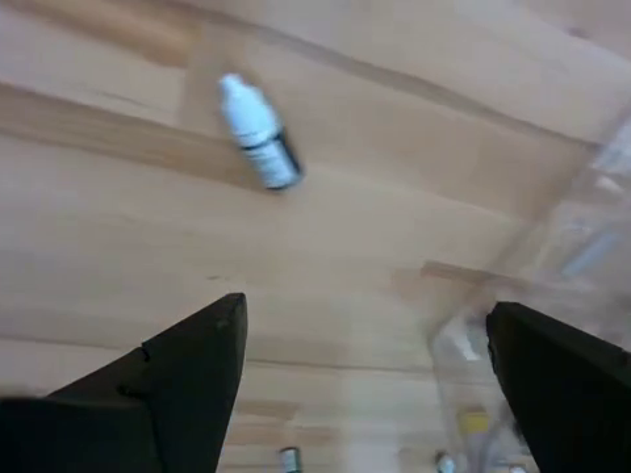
> Is point (32, 92) less than 250mm away from where the picture was taken?
yes
> Point (174, 313) — depth, in mm?
253mm
> Let me know the depth of point (34, 93). (in mm)
159mm
> What's the depth to point (166, 62), in mm?
156mm
> Which sits further from the lens, point (385, 406) or point (573, 442)?
point (385, 406)
